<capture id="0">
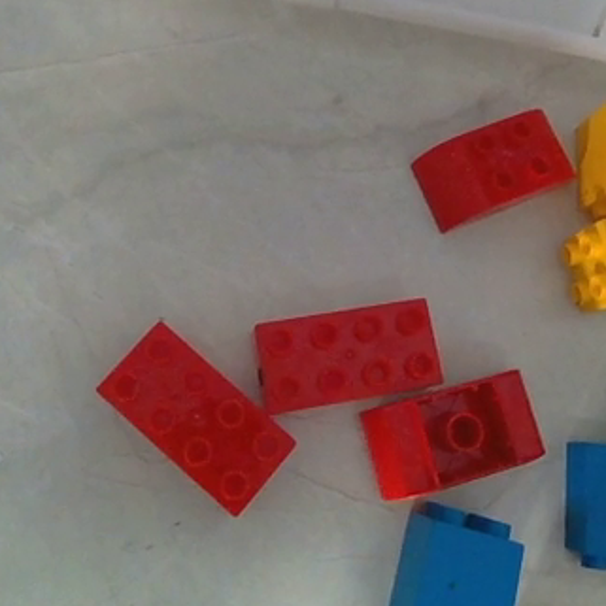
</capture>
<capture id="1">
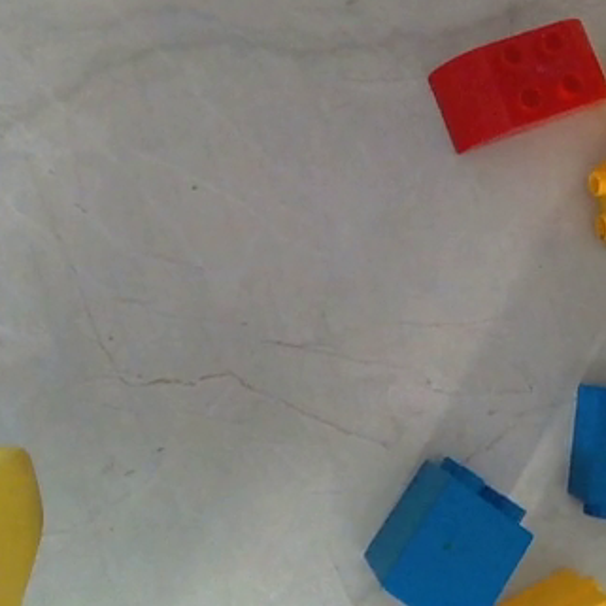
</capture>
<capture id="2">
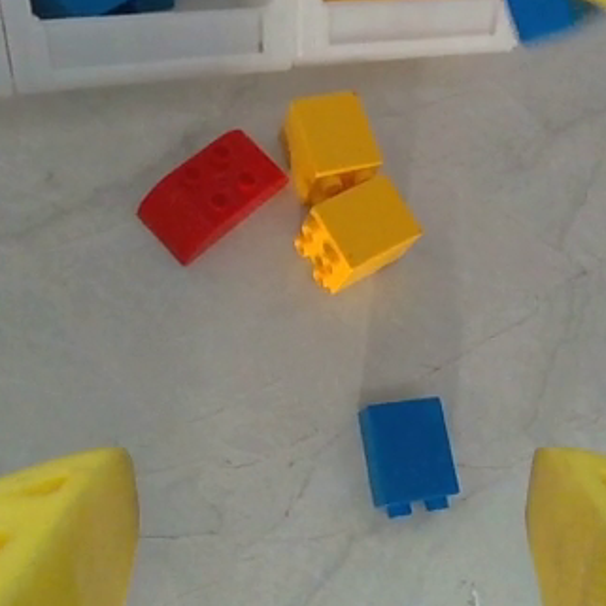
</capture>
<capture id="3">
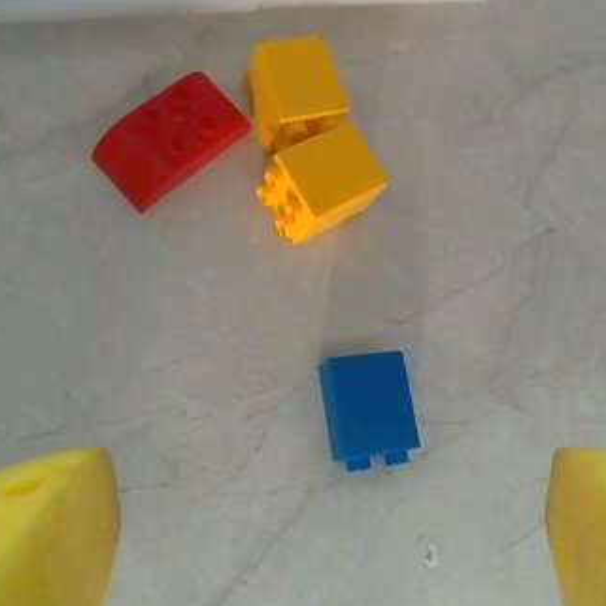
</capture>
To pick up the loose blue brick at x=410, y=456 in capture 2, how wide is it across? I'd say 35 millimetres.
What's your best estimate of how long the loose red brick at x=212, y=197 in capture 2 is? 59 millimetres or so.
